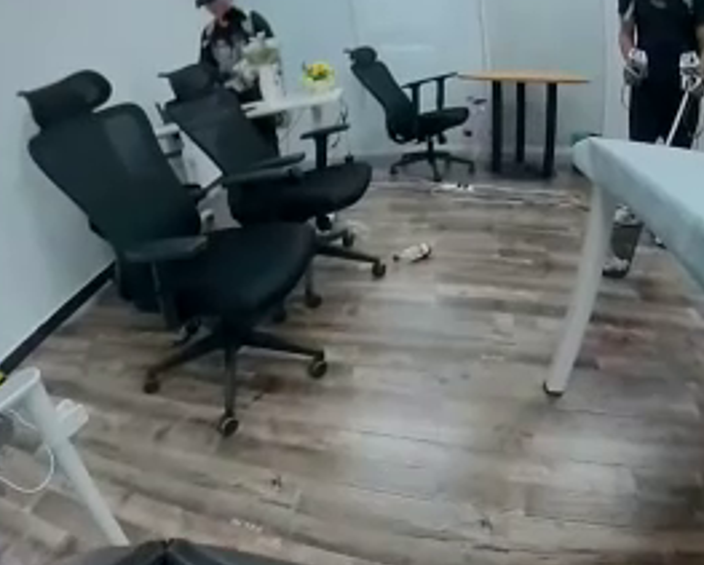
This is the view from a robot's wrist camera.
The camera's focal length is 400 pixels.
what is the distance from camera to the point at column 410, row 22 minus the distance to the point at column 247, row 483
Round it.
Answer:
About 8 ft.
what is the distance from camera to the point at column 116, row 30 minus the distance to the point at column 309, row 502
Round it.
Answer:
About 4 ft.
what is the distance from camera to the point at column 137, row 97 minus the distance to the point at column 199, row 70
Round it.
Answer:
About 2 ft.
Using depth, how far is the point at column 247, row 483 from the point at column 410, row 22? Round it.
Answer:
About 12 ft.
Looking at this photo, what's the depth of the point at column 260, row 215? Round it.
Answer:
About 5 ft.
